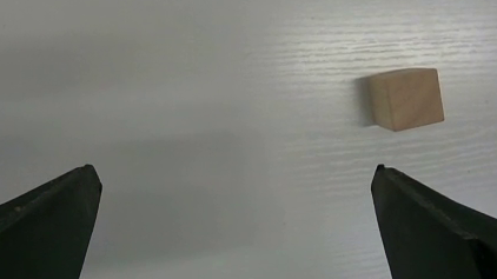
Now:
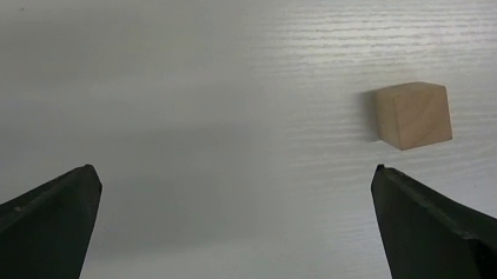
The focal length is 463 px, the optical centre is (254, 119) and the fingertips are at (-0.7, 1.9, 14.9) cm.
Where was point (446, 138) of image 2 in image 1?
[438, 119]
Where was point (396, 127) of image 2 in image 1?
[389, 109]
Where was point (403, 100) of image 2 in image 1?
[395, 83]
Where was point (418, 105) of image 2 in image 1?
[410, 87]
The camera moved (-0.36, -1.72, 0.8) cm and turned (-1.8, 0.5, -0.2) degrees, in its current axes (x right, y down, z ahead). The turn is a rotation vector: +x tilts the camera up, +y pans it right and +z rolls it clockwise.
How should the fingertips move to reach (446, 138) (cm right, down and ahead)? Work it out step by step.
In image 1: (438, 119)
Lens distortion: small
With the camera's turn undone = (438, 119) rotated by (1.8, -0.5, 0.2) degrees = (433, 105)
Disparity in y = 105 - 138 = -33 px
Pixels from centre = 105 - 119 = -14 px
Depth = (focal length * move down - pixels from centre * move ahead) / disparity = (463 * (-1.72) - (-14) * 0.8) / (-33) = (-796.36 - (-11.2)) / (-33) = -785.16 / (-33) = 23.8 cm
Right of the camera = (x - centre x) * depth / focal length = (446 - 254) * 23.8 / 463 = 9.9 cm
Down from the camera = (y - centre y) * depth / focal length = (138 - 119) * 23.8 / 463 = 1.0 cm
Offset = (right, down, depth) - fingertips = (9.9, 1.0, 23.8) - (-0.7, 1.9, 14.9) = (10.6, -0.9, 8.9) cm
Between the fingers? no
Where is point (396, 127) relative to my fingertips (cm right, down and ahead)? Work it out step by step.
In image 1: (389, 109)
Lens distortion: small
With the camera's turn undone = (389, 109) rotated by (1.8, -0.5, 0.2) degrees = (385, 95)
Disparity in y = 95 - 127 = -32 px
Pixels from centre = 95 - 119 = -24 px
Depth = (focal length * move down - pixels from centre * move ahead) / disparity = (463 * (-1.72) - (-24) * 0.8) / (-32) = (-796.36 - (-19.2)) / (-32) = -777.16 / (-32) = 24.3 cm
Right of the camera = (x - centre x) * depth / focal length = (396 - 254) * 24.3 / 463 = 7.5 cm
Down from the camera = (y - centre y) * depth / focal length = (127 - 119) * 24.3 / 463 = 0.4 cm
Offset = (right, down, depth) - fingertips = (7.5, 0.4, 24.3) - (-0.7, 1.9, 14.9) = (8.2, -1.5, 9.4) cm
Between the fingers? no
